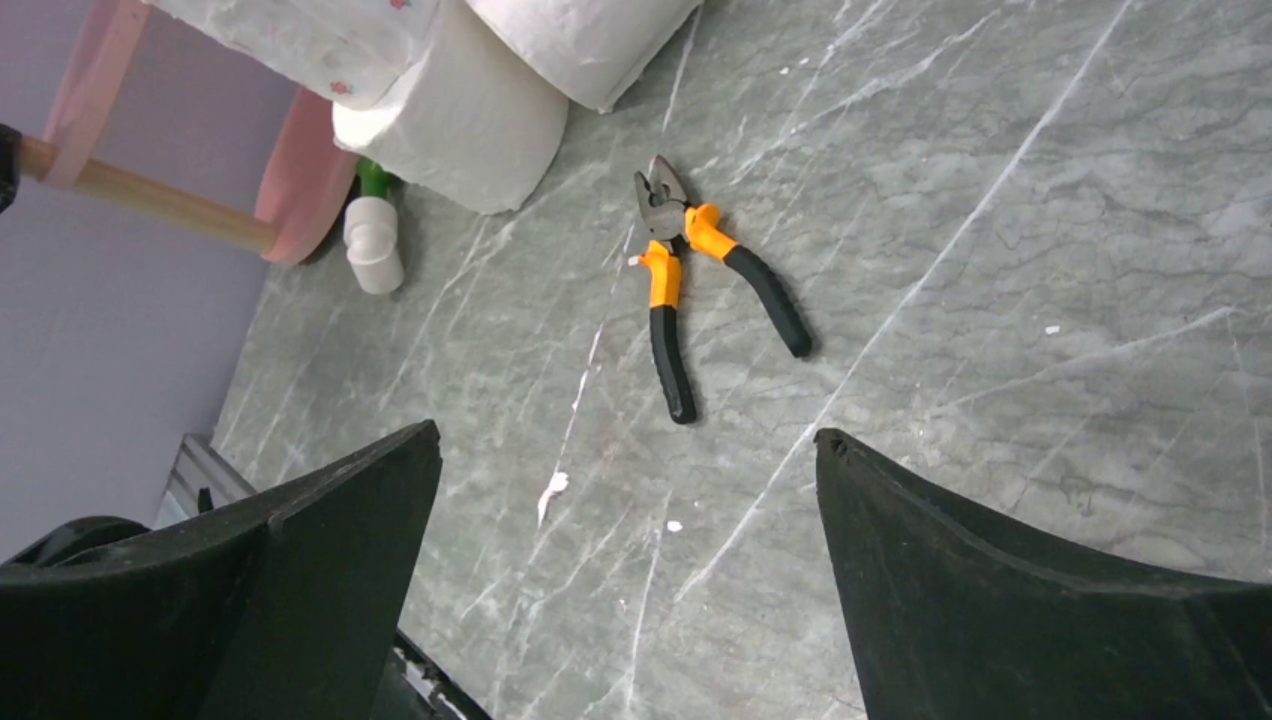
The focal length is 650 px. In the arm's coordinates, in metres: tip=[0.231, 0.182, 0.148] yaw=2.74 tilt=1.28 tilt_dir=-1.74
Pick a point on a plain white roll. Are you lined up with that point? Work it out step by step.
Plain white roll: at (461, 128)
Where the gripper would land if lowered straight down: (858, 496)
Gap right in the picture ≈ -0.180 m
Gap up in the picture ≈ 0.214 m
Picture right, in the arm's axes = (cos(yaw), sin(yaw)) = (cos(2.74), sin(2.74)) = (-0.920, 0.391)
Picture up, in the arm's axes = (-sin(yaw), cos(yaw)) = (-0.391, -0.920)
Move = gap right × picture right + gap up × picture up = -0.180 × (-0.920, 0.391) + 0.214 × (-0.391, -0.920) = (0.082, -0.267) m
Goal = tip + move = (0.231, 0.182) + (0.082, -0.267) = (0.313, -0.085) m
Length of the move = √(0.082² + (-0.267)²) = 0.279 m
Lined up (within 0.02 m)? 0.279 ≥ 0.02, so no
